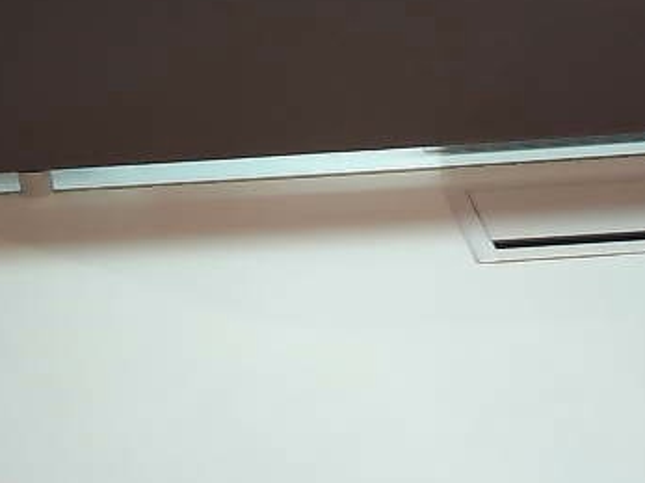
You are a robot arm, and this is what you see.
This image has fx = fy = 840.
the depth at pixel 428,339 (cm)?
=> about 43.9 centimetres
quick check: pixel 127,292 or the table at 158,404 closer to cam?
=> the table at 158,404
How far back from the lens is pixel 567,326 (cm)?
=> about 44.6 centimetres
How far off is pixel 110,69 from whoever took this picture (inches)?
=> about 23.4 inches
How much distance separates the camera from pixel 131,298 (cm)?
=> about 49.4 centimetres
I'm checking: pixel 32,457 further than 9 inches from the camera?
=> yes
